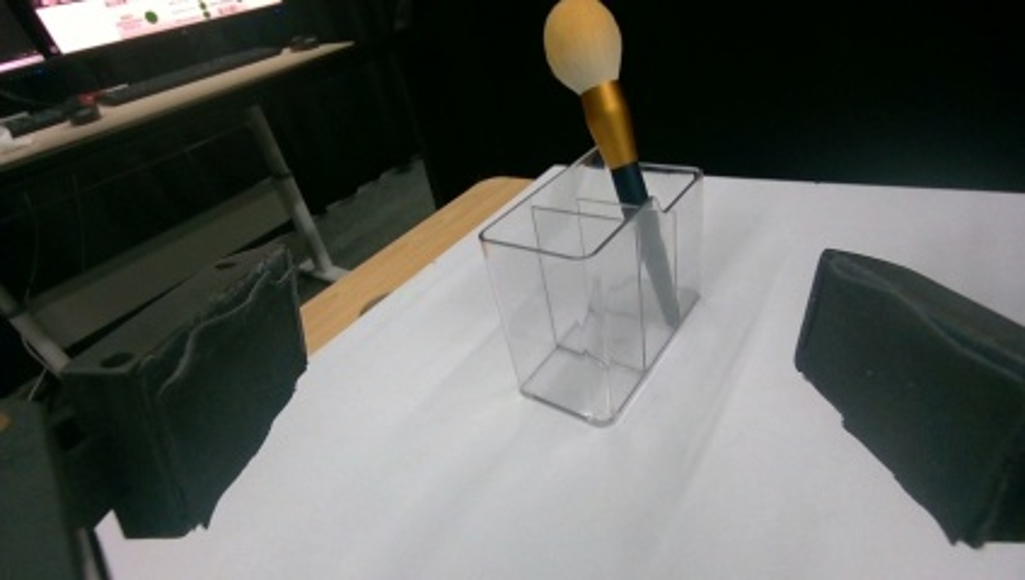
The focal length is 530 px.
Side to side, the width of the gold metal ferrule at pixel (607,112) is about 2.3 centimetres.
Along its longest axis, the gold metal ferrule at pixel (607,112) measures 4.5 centimetres.
